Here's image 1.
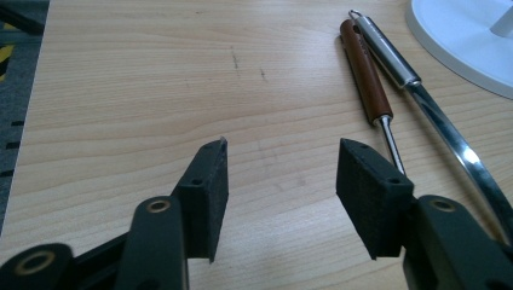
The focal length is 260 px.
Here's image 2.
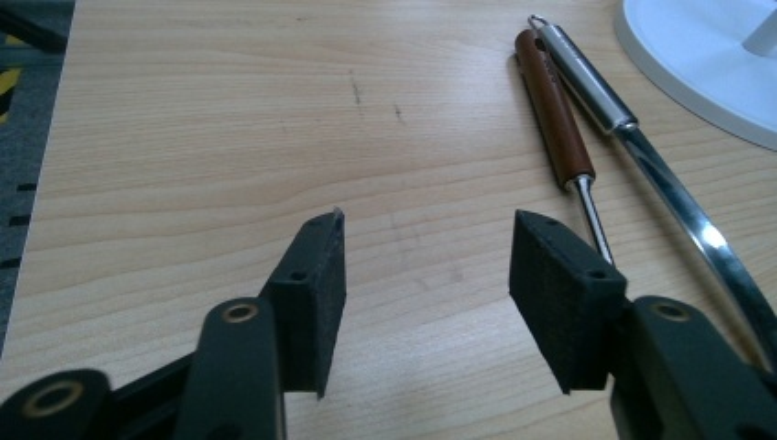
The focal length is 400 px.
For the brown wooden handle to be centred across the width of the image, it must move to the left.
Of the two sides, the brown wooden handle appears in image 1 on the right.
